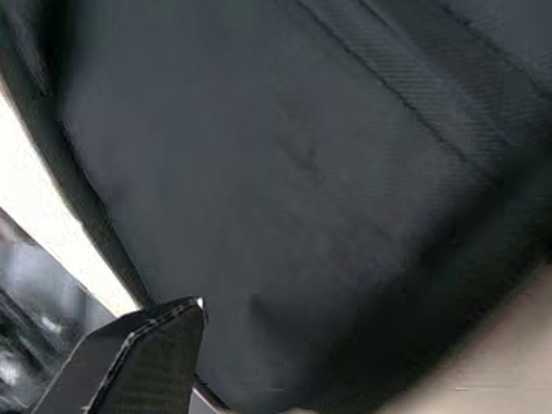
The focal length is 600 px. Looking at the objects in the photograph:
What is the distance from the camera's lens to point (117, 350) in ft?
0.243

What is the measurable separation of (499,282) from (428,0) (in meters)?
0.051

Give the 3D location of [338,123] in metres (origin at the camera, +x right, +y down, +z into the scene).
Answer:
(0.012, -0.016, 0.114)

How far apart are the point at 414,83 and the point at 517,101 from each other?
17 mm

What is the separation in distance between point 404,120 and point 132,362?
6.0 centimetres

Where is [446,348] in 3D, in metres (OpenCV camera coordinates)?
(0.034, 0.028, 0.117)

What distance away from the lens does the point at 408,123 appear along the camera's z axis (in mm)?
103

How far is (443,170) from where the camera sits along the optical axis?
0.328ft

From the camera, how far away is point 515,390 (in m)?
0.105

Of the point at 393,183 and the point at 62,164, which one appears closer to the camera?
the point at 393,183

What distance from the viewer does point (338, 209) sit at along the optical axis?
4.48 inches

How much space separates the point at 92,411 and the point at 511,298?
75mm

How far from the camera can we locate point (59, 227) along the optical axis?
0.888 feet

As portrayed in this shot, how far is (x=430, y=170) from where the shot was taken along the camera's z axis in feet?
0.332

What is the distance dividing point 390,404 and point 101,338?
6.9cm

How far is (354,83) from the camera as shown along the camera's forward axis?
4.41 inches

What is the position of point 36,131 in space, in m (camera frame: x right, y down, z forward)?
(-0.099, -0.031, 0.271)

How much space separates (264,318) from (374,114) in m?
0.054

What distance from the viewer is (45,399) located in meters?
0.067
